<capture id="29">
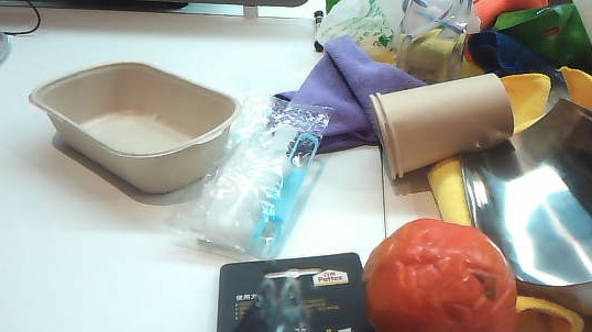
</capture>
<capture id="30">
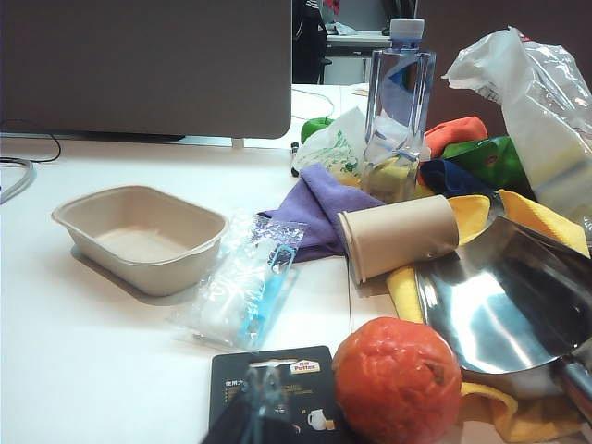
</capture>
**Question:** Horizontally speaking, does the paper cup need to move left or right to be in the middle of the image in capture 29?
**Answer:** left

